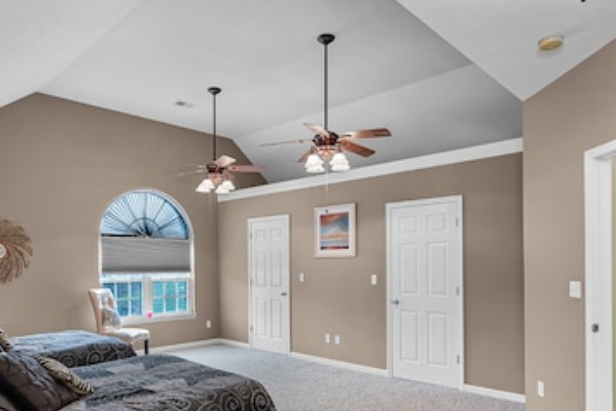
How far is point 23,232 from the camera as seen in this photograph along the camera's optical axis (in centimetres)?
583

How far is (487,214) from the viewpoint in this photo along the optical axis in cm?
504

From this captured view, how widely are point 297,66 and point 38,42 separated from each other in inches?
106

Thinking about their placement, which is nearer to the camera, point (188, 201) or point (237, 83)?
point (237, 83)

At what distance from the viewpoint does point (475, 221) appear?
16.8ft

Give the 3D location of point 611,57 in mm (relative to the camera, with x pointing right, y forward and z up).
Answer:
(1805, 3142, 856)

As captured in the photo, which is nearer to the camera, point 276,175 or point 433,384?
point 433,384

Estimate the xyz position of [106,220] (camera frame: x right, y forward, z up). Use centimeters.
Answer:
(-285, 674, -23)

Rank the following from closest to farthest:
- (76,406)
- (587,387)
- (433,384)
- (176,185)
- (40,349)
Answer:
1. (76,406)
2. (587,387)
3. (40,349)
4. (433,384)
5. (176,185)

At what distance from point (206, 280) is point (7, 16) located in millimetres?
5654

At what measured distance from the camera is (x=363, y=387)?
503 centimetres

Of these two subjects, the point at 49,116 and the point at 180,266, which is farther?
the point at 180,266

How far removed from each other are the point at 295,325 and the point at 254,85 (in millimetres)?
3203

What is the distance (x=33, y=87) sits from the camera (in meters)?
4.80

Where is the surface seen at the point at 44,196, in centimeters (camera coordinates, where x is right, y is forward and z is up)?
(-336, 608, 10)

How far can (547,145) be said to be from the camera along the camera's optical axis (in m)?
3.79

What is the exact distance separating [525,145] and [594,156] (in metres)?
0.85

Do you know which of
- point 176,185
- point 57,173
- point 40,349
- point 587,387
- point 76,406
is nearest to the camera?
point 76,406

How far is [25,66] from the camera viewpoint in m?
3.71

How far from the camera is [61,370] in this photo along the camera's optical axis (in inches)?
102

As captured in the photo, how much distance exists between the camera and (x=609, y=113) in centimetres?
313

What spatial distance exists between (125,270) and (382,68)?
14.3 feet

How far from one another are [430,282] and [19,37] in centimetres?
431
